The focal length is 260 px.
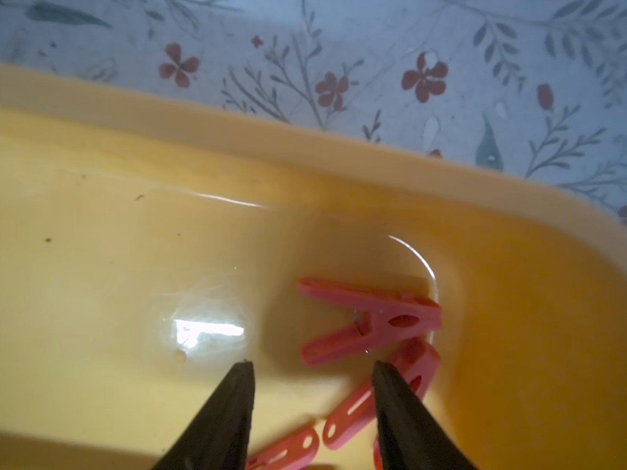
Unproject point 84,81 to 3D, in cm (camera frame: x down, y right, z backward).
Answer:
(-5.4, -8.6, -9.7)

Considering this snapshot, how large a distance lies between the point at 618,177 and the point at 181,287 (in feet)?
0.605

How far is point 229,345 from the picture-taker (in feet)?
0.367

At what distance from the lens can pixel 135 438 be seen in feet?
0.388

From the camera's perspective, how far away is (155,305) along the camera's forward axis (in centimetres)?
10.8

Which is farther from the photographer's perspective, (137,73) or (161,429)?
(161,429)

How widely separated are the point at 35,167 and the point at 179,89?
6.1cm

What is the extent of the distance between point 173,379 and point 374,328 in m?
0.088

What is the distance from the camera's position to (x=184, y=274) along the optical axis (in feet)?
0.349

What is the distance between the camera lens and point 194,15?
95 millimetres

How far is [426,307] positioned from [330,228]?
46 mm

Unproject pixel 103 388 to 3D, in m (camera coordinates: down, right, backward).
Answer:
(0.062, -0.090, -0.114)

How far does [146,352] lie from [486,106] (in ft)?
0.548

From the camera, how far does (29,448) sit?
0.385ft

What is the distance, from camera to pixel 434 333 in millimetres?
112

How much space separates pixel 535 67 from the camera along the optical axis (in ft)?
0.332

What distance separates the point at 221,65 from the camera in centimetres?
9.8

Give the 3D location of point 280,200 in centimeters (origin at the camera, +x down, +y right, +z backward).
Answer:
(-1.3, -1.3, -10.2)

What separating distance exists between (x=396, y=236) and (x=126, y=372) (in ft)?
0.412
